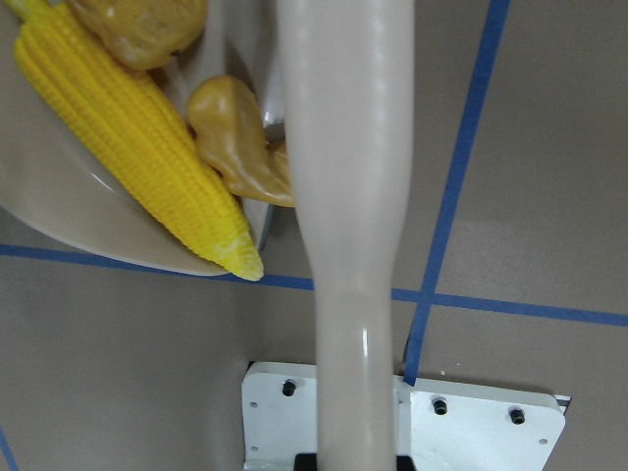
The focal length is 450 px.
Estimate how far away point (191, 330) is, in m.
0.365
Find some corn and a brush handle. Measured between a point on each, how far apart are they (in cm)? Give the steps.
Corn: pixel (112, 105), depth ≈ 22.8 cm
Brush handle: pixel (347, 49), depth ≈ 11.4 cm
Difference across the image ≈ 11.2 cm
Depth difference = 22.8 − 11.4 = 11.4 cm
Distance = √(difference across the image² + depth difference²) = √(11.2² + 11.4²) = 16.0 cm
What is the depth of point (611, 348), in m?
0.331
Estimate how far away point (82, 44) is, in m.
0.219
